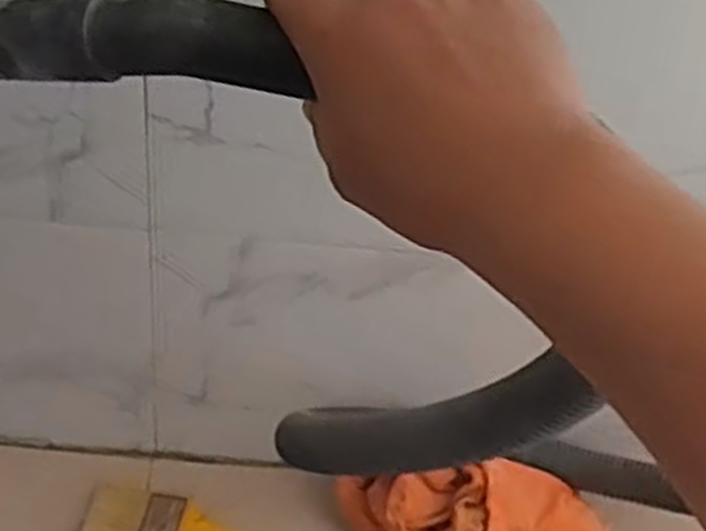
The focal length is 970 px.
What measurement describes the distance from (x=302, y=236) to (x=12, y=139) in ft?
0.759

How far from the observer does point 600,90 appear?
2.223 ft

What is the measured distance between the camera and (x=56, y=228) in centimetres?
77.6

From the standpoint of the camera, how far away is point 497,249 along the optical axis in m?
0.295

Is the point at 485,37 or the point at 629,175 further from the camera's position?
the point at 485,37

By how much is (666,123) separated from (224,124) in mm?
314

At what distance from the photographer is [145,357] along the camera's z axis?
2.879 ft

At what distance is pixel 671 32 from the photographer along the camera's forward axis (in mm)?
649

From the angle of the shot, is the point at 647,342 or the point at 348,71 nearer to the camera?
the point at 647,342

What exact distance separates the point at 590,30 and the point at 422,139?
1.250 feet

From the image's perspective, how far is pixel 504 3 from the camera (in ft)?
1.018

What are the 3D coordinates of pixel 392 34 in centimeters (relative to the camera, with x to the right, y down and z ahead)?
(1.3, -7.6, 31.5)

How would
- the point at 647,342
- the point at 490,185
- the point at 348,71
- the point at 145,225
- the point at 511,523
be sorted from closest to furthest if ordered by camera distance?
the point at 647,342 → the point at 490,185 → the point at 348,71 → the point at 145,225 → the point at 511,523

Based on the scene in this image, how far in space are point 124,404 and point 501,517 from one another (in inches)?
14.00

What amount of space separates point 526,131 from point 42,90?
18.73 inches

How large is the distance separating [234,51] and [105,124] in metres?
0.381

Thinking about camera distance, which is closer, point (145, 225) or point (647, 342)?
point (647, 342)

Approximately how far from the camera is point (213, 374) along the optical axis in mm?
880

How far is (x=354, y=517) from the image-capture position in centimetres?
87.9

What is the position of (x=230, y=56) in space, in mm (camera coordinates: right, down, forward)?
(-44, -75, 344)

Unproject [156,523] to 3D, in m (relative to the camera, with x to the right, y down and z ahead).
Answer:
(-0.177, 0.230, 0.879)

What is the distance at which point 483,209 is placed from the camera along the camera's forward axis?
297mm

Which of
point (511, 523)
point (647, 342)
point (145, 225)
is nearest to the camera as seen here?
point (647, 342)
